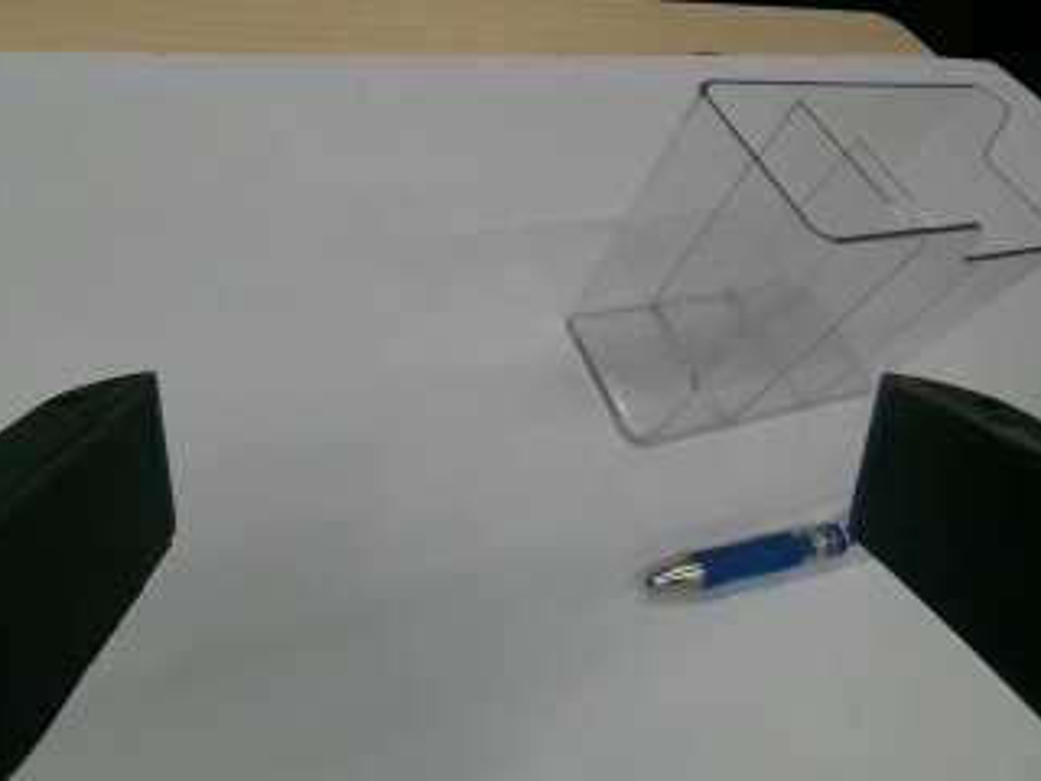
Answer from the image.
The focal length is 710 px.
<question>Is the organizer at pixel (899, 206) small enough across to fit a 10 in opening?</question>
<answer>yes</answer>
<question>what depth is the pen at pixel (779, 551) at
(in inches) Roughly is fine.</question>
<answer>~9 in</answer>
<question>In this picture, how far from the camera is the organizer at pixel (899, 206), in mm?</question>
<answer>~235 mm</answer>
